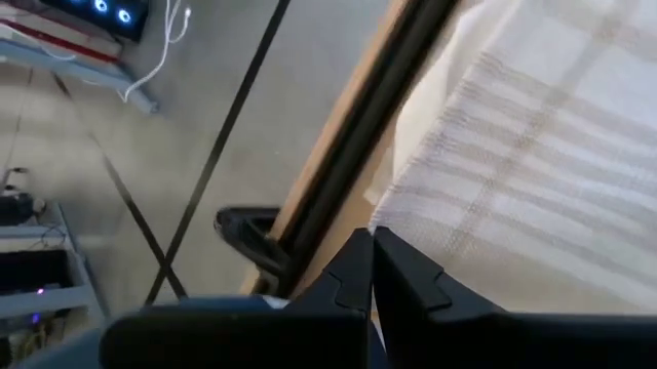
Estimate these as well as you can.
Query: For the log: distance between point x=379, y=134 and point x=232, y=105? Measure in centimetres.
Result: 141.4 cm
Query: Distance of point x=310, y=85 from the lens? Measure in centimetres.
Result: 123.2 cm
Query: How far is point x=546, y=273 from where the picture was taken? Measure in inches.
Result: 5.5 in
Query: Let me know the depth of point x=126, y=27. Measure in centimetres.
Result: 204.3 cm
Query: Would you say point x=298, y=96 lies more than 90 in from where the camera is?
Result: No
